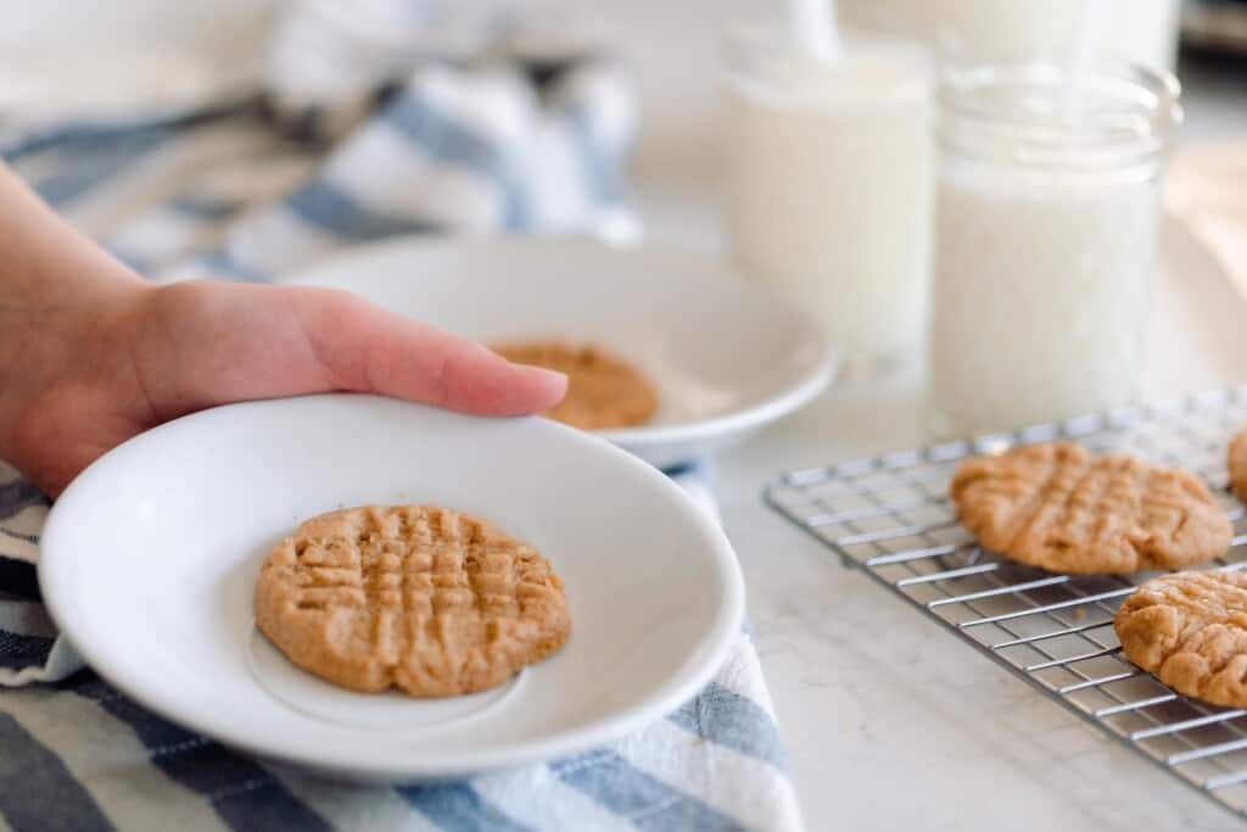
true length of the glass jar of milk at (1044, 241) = 10.3 cm
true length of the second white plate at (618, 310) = 17.8 cm
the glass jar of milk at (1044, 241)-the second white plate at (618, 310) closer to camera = the glass jar of milk
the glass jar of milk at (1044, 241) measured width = 6.3 cm
